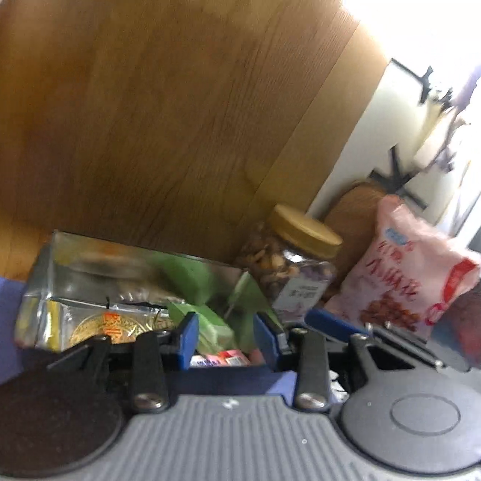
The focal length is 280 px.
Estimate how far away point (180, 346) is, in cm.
10.0
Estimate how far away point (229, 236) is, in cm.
34.5
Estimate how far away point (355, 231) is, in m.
0.386
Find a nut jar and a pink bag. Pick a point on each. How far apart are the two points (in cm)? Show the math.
Nut jar: pixel (290, 251), depth ≈ 28.2 cm
Pink bag: pixel (413, 271), depth ≈ 34.7 cm
Gap in the image plane ≈ 21.4 cm
Depth gap = 34.7 - 28.2 = 6.5 cm
Straight-line distance = √(gap in the image plane² + depth gap²) = √(21.4² + 6.5²) = 22.4 cm
